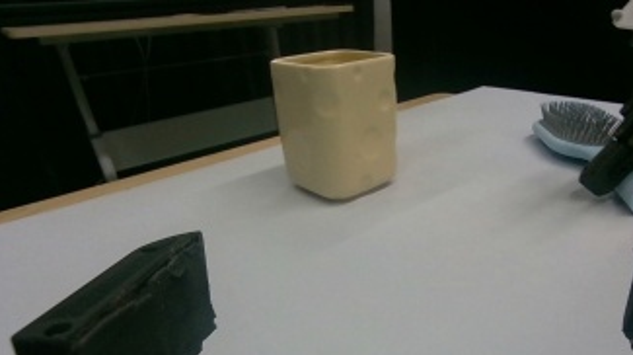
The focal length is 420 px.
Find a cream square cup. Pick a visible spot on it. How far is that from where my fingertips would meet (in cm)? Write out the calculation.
Where the fingertips would meet: at (414, 262), depth: about 11.4 cm
Cream square cup: at (335, 102), depth: about 32.0 cm
Forward = object depth - fingertip depth = 32.0 - 11.4 = 20.6 cm
Right of the fingertips: about -4.1 cm
Down from the fingertips: about -10.7 cm
Distance = sqrt(forward^2 + right^2 + down^2) = sqrt(20.6^2 + (-4.1)^2 + (-10.7)^2) = 23.6 cm
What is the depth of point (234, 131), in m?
2.09
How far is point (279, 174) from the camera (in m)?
0.43
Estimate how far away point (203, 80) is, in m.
2.01
